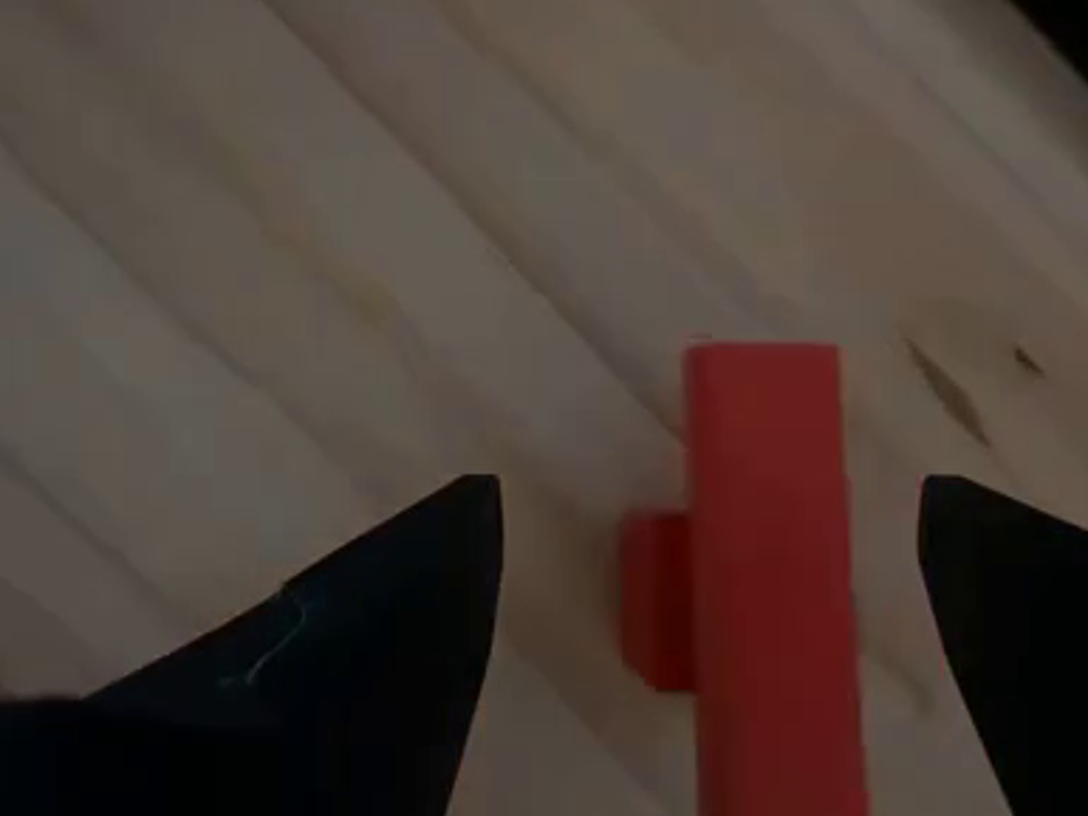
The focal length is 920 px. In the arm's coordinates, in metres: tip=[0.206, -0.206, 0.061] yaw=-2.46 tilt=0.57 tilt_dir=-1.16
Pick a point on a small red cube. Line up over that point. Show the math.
Small red cube: pixel (651, 602)
Going straight down, the gripper lands at: (634, 514)
Offset right in the image ≈ 0.001 m
Offset up in the image ≈ -0.015 m
Image right, in the arm's axes = (cos(yaw), sin(yaw)) = (cos(-2.46), sin(-2.46)) = (-0.777, -0.630)
Image up, in the arm's axes = (-sin(yaw), cos(yaw)) = (0.630, -0.777)
Move = offset right × image right + offset up × image up = 0.001 × (-0.777, -0.630) + (-0.015) × (0.630, -0.777) = (-0.010, 0.011) m
New position = tip + move = (0.206, -0.206) + (-0.010, 0.011) = (0.196, -0.195) m
Distance to move = √((-0.010)² + 0.011²) = 0.015 m
Lined up before the move (within 0.02 m)? 0.015 < 0.02, so yes
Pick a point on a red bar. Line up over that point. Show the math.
Red bar: pixel (770, 583)
Going straight down, the gripper lands at: (634, 514)
Offset right in the image ≈ 0.015 m
Offset up in the image ≈ -0.011 m
Image right, in the arm's axes = (cos(yaw), sin(yaw)) = (cos(-2.46), sin(-2.46)) = (-0.777, -0.630)
Image up, in the arm's axes = (-sin(yaw), cos(yaw)) = (0.630, -0.777)
Move = offset right × image right + offset up × image up = 0.015 × (-0.777, -0.630) + (-0.011) × (0.630, -0.777) = (-0.019, -0.001) m
New position = tip + move = (0.206, -0.206) + (-0.019, -0.001) = (0.187, -0.207) m
Distance to move = √((-0.019)² + (-0.001)²) = 0.019 m
Lined up before the move (within 0.02 m)? 0.019 < 0.02, so yes
